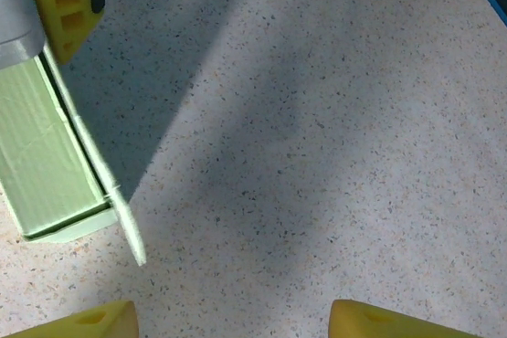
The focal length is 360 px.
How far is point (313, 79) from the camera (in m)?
0.329
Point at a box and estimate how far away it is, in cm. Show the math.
Location: (60, 188)
Opposite edges: (6, 194), (99, 152)
Apparent size = √((99 - 6)² + (194 - 152)²) = 102 px
Physical size ≈ 4.4 cm
Distance = focal length · physical size / apparent size = 360 · 4.4 / 102 = 15.5 cm
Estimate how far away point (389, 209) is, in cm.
33.1
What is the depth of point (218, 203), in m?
0.287
